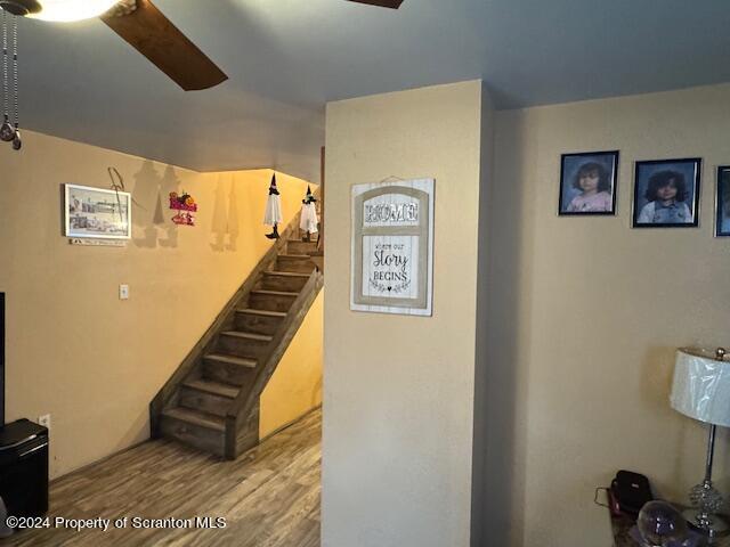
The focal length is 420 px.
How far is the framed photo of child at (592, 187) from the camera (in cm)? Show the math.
Endpoints: (588, 152), (588, 215)
Actual size: about 26.5 cm
Apparent size = 215 - 152 = 63 px
Depth = focal length * actual size / apparent size = 420 * 26.5 / 63 = 176.7 cm
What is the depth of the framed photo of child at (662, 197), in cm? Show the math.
Endpoints: (668, 158), (667, 227)
Actual size: about 27.2 cm
Apparent size = sqrt((668 - 667)^2 + (227 - 158)^2) = 69 px
Depth = focal length * actual size / apparent size = 420 * 27.2 / 69 = 165.6 cm
